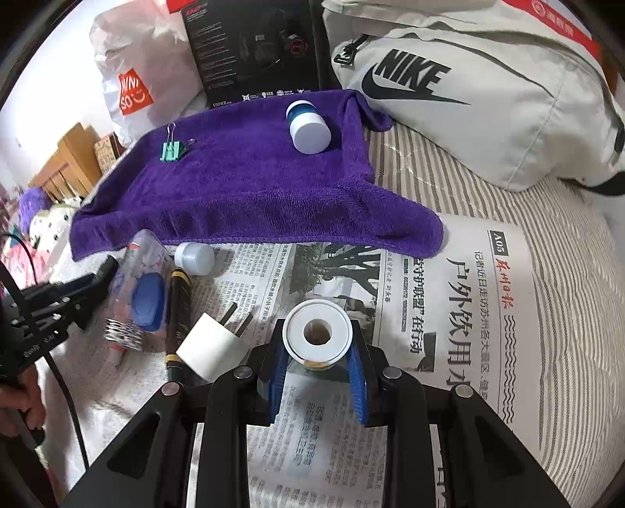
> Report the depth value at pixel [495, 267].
Maybe 12.6 centimetres.
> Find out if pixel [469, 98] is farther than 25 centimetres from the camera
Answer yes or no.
no
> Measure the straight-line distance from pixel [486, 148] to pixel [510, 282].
Somewhere around 12.8 centimetres.
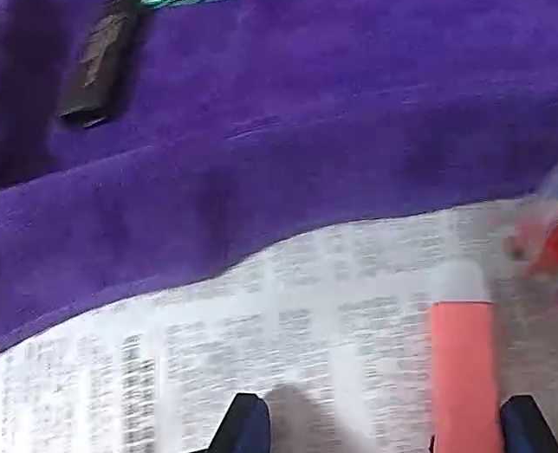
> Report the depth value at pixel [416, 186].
Maybe 13.9 centimetres.
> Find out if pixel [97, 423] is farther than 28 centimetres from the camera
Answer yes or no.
no
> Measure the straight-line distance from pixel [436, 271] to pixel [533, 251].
Somewhere around 2.8 centimetres.
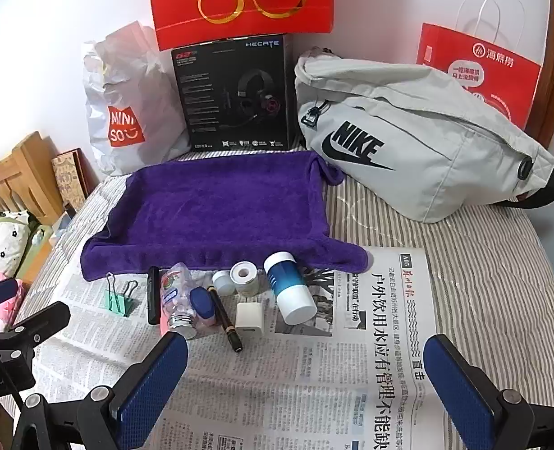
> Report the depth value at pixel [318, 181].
Maybe 39.2 centimetres.
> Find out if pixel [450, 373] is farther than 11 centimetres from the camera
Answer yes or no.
no
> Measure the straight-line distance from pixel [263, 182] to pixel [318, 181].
Somewhere around 10.4 centimetres.
